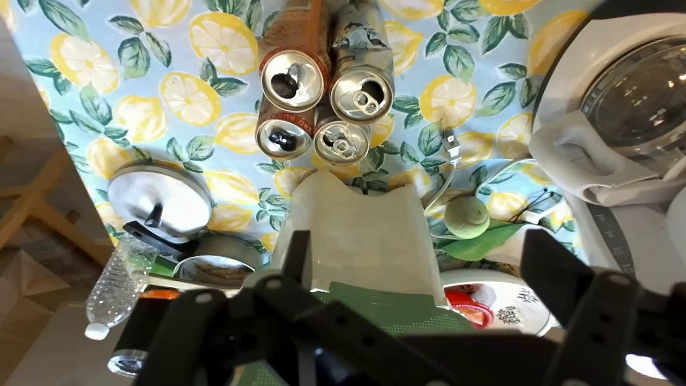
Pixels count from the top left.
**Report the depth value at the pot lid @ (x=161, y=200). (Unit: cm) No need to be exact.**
62

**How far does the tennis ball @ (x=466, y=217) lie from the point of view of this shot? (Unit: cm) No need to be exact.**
62

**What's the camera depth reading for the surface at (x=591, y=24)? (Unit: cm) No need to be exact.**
43

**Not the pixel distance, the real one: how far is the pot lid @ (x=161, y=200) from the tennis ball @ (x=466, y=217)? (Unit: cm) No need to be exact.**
48

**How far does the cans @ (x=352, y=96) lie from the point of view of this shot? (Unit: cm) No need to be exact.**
33

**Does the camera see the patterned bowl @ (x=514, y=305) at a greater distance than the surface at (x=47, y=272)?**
no

